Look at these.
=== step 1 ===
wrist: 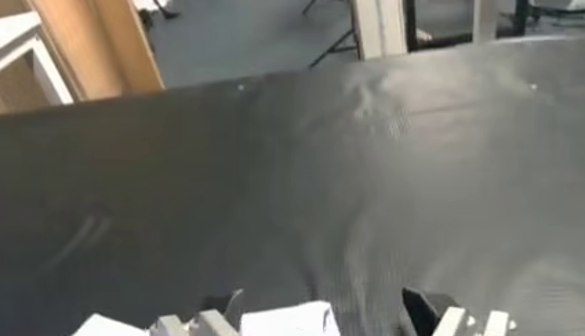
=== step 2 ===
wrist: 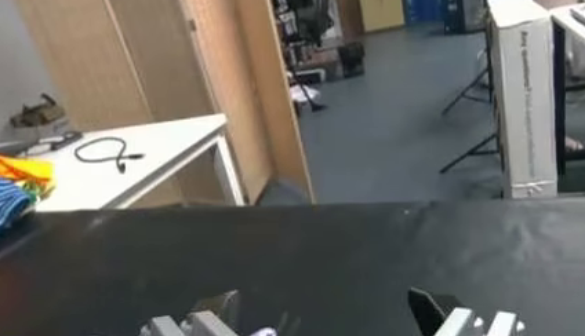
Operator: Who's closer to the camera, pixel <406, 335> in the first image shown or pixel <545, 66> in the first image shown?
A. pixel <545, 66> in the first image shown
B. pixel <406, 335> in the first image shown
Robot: B.
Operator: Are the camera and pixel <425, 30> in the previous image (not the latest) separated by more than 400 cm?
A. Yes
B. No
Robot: B.
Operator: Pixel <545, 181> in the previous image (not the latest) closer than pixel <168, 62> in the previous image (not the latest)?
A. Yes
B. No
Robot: A.
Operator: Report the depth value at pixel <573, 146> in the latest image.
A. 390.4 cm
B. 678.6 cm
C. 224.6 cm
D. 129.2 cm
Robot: C.
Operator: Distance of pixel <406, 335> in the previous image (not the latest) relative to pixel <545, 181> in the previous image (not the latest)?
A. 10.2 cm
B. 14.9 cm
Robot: B.
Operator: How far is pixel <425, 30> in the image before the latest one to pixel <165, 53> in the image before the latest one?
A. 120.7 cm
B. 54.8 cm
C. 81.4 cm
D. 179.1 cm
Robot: D.
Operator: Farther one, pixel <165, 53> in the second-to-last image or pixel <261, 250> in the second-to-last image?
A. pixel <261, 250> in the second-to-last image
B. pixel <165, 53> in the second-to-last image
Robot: B.
